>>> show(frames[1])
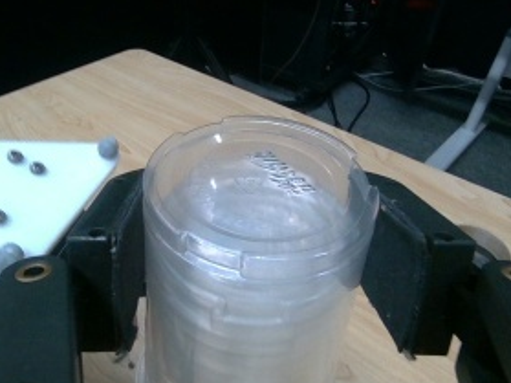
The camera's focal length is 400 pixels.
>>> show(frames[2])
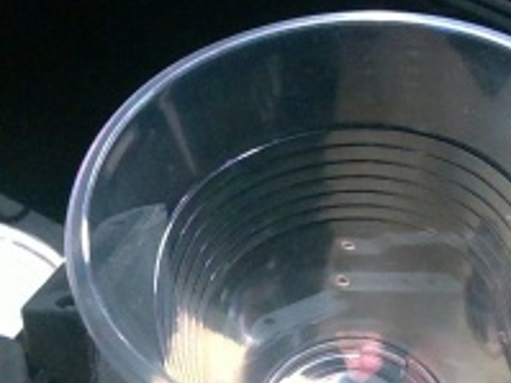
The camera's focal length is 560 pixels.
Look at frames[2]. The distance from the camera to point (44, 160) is 4 feet.
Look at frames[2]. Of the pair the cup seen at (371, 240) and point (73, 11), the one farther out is point (73, 11).
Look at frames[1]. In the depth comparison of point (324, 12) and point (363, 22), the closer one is point (324, 12).
